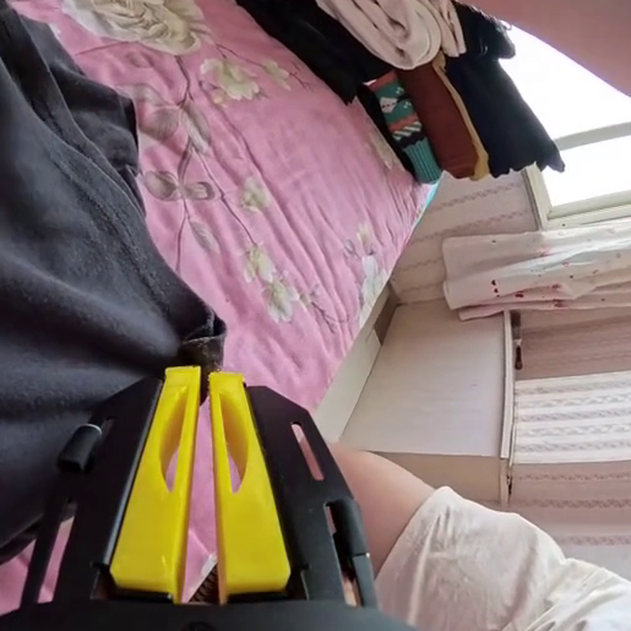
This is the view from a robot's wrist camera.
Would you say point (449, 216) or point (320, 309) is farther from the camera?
point (449, 216)

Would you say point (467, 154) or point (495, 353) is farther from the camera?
point (495, 353)

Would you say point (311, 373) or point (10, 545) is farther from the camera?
point (311, 373)

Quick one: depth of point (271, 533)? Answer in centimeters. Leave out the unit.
6.4

